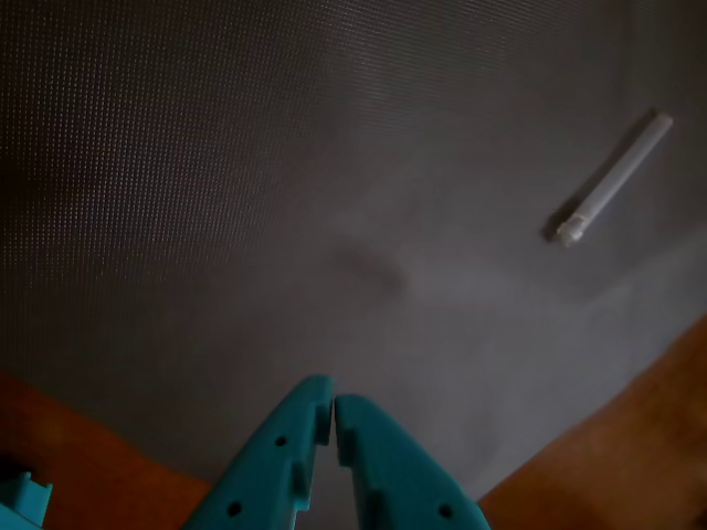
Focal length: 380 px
(1) So how far is the grey mat at pixel <275, 166> from the surface at <487, 442>?
Solution: Roughly 23.0 cm.
(2) ok so the surface at <429, 299> and the surface at <288, 113>, which one is further away from the camera in this shot
Solution: The surface at <429, 299>.
(3) Find the distance between the grey mat at pixel <275, 166> and the camera.
Solution: Roughly 15.3 cm.
(4) What's the distance from my viewpoint to the surface at <558, 66>?
Solution: Roughly 15.7 cm.
(5) Please tell me the depth of the surface at <618, 190> as seen from the camera.
Solution: Roughly 19.0 cm.
(6) Is the surface at <581, 99> in front of the surface at <487, 442>, as seen from the camera?
Solution: Yep.
(7) Could you estimate how far the surface at <516, 20> is from the camera?
Solution: Roughly 14.5 cm.
(8) Estimate the true distance between the surface at <618, 190> and the surface at <558, 66>.
Solution: Roughly 7.3 cm.
